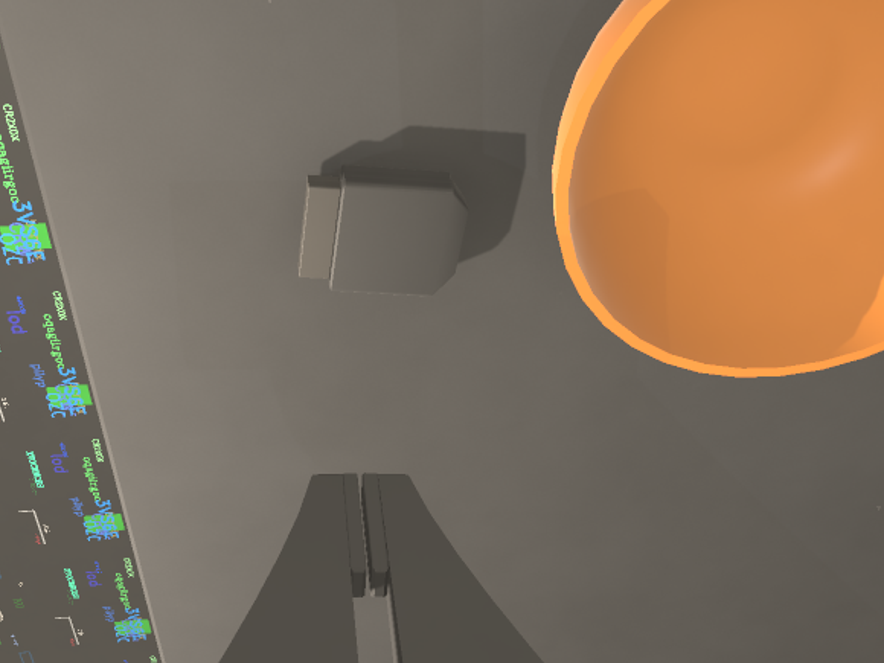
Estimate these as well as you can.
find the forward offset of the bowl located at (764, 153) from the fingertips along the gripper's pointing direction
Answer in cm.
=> 14
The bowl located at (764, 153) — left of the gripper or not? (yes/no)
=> no
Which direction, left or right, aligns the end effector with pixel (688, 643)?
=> right
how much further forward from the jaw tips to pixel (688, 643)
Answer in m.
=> 0.16
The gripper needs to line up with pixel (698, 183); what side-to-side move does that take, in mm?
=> right by 108
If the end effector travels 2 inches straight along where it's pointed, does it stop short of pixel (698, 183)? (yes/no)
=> yes
